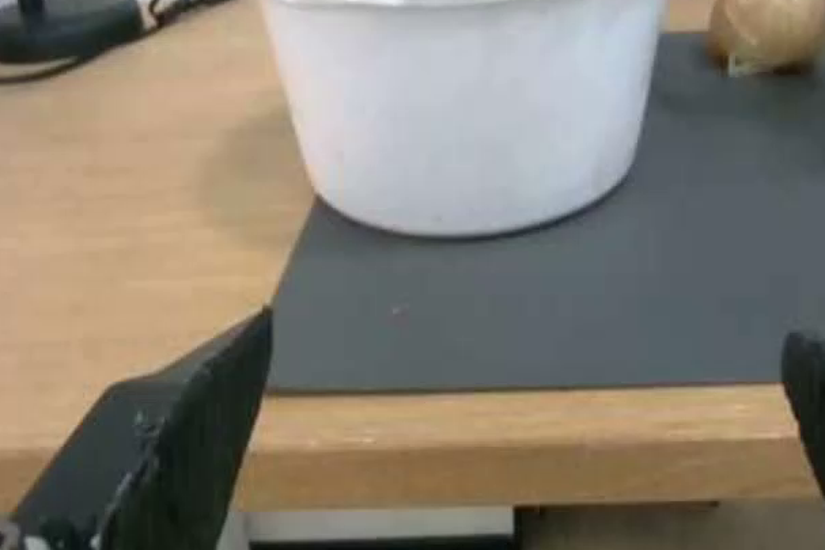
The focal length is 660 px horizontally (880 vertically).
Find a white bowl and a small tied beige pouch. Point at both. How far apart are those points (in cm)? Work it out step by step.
White bowl: at (460, 63), depth ≈ 27.6 cm
Small tied beige pouch: at (774, 8), depth ≈ 44.8 cm
Gap across the image ≈ 22.7 cm
Depth gap = 44.8 − 27.6 = 17.2 cm
Straight-line distance = √(gap across the image² + depth gap²) = √(22.7² + 17.2²) = 28.5 cm
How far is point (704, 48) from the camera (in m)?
0.532
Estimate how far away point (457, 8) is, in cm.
26.2
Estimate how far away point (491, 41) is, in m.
0.272
